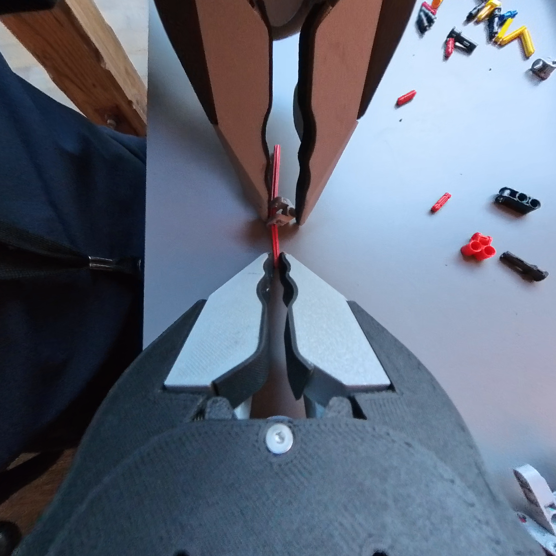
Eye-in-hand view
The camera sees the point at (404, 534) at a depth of 1.5 inches.
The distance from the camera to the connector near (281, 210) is 6.1 inches.
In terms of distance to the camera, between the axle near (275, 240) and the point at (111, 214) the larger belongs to the point at (111, 214).
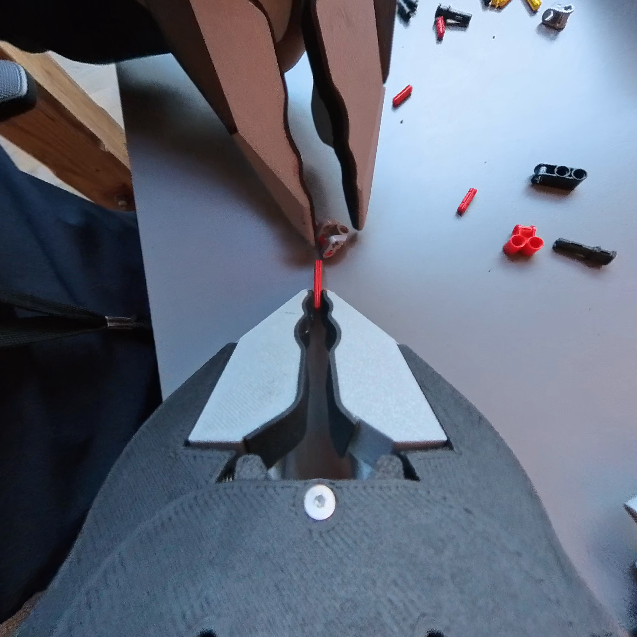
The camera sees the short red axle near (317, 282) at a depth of 5.8 inches.
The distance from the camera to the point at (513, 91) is 6.6 inches.
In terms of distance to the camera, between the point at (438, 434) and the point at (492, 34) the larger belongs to the point at (492, 34).
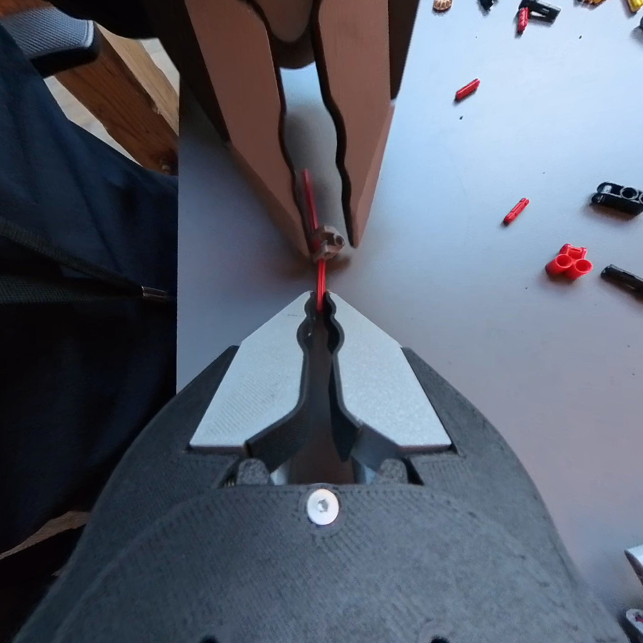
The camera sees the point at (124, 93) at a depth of 28.7 inches.
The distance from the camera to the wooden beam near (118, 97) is 28.9 inches.
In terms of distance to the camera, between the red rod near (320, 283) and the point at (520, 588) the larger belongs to the red rod near (320, 283).
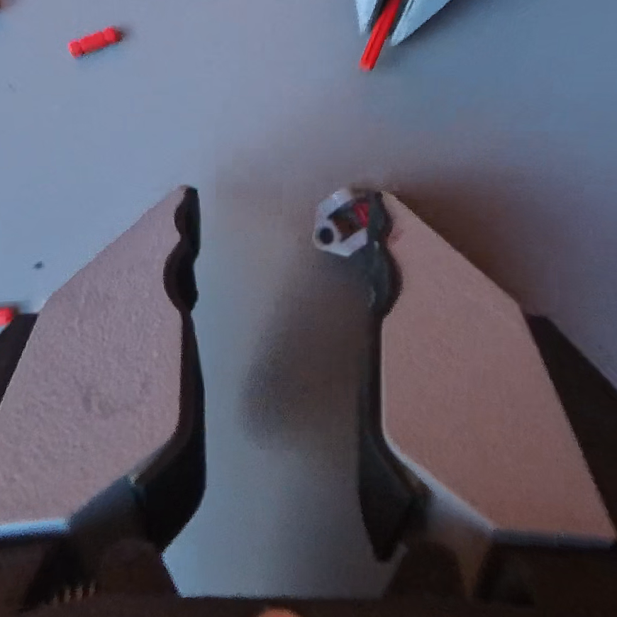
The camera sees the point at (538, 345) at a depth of 3.5 inches.
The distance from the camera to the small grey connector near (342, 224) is 6.1 inches.
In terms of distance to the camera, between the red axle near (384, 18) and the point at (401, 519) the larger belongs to the red axle near (384, 18).
